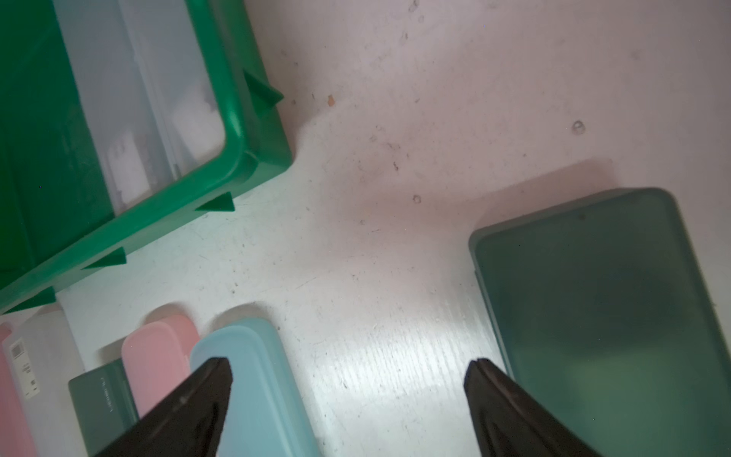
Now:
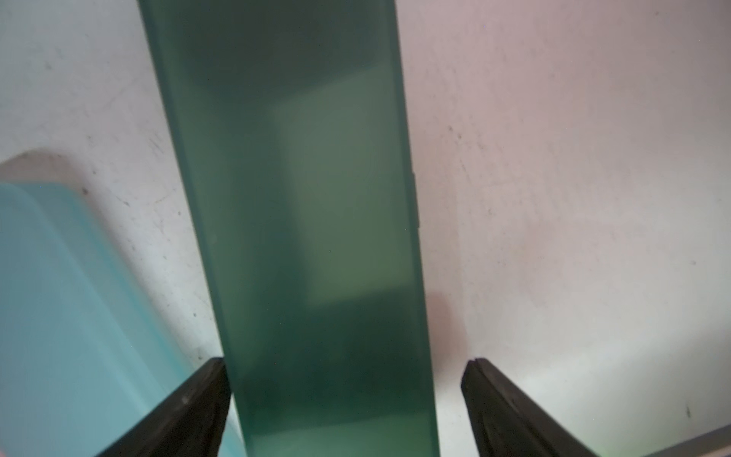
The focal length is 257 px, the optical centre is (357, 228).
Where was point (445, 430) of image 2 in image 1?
out of view
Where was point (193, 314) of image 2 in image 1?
[321, 413]
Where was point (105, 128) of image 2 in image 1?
[293, 297]
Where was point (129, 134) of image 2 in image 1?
[304, 303]
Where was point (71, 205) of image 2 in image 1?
[269, 333]
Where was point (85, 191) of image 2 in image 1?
[277, 327]
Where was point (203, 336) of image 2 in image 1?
[324, 428]
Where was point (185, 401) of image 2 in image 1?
on the gripper
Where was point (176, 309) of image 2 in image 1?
[312, 406]
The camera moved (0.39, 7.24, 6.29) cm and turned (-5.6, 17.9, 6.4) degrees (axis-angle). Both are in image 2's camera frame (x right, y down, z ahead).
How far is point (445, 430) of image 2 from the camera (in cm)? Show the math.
Same point in image 1: out of view, so can't triangulate
Depth: about 12.1 cm
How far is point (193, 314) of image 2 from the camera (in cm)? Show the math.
Same point in image 1: (321, 413)
Lens distortion: small, but non-square pixels can throw off triangulation
Depth: about 11.2 cm
